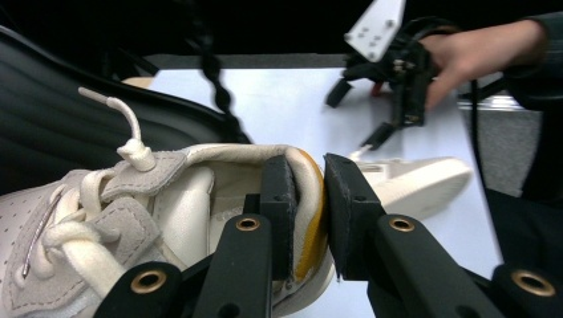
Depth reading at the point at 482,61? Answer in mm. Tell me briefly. Somewhere near 309 mm.
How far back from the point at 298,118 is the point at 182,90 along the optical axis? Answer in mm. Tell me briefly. It's 77 mm deeper.
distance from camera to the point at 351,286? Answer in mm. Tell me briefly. Maybe 265 mm.
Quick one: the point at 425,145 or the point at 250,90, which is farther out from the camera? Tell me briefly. The point at 250,90 is more distant.
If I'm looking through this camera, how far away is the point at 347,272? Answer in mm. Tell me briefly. 79 mm.
